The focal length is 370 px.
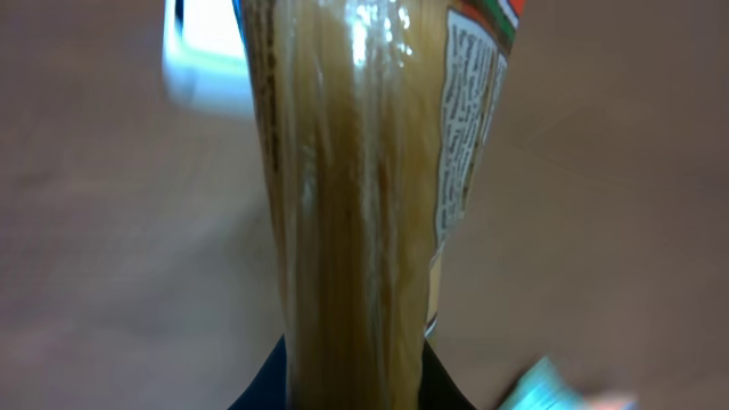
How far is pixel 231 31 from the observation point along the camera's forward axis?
0.936ft

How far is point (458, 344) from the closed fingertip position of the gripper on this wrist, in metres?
0.304

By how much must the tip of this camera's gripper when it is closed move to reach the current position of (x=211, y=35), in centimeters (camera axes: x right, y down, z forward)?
(-11.5, -16.4, 18.8)

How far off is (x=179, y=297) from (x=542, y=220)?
14.42 inches

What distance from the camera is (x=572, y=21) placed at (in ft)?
1.409

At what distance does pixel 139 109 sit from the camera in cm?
32.6

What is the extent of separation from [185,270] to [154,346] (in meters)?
0.067

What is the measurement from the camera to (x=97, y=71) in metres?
0.322

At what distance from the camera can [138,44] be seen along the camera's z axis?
13.04 inches

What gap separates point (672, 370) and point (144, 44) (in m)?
0.644

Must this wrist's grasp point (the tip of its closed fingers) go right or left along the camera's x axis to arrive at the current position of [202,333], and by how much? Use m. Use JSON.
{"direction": "left", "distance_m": 0.137}

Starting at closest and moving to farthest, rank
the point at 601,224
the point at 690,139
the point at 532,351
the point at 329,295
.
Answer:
the point at 329,295
the point at 532,351
the point at 601,224
the point at 690,139

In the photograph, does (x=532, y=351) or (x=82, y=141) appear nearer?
(x=82, y=141)

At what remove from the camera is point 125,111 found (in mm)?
323

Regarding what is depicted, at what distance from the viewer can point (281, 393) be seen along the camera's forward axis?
0.197 ft

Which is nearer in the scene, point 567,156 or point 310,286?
point 310,286

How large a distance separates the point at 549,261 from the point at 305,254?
15.53 inches

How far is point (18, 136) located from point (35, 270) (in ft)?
0.370

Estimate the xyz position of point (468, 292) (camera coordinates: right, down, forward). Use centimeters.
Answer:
(10.8, 8.9, 37.1)

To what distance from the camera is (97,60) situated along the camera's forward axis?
1.059 ft

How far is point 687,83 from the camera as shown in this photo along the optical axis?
456mm

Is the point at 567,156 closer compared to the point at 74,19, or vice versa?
the point at 74,19

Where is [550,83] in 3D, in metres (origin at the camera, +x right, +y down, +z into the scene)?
(0.215, -0.136, 0.416)

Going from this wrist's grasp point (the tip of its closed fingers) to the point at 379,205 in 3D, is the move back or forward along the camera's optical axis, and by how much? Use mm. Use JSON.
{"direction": "back", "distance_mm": 33}

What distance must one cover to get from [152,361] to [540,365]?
37.0 centimetres

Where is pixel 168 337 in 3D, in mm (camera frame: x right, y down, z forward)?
(-164, 114, 312)

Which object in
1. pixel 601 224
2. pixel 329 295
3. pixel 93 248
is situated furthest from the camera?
pixel 601 224
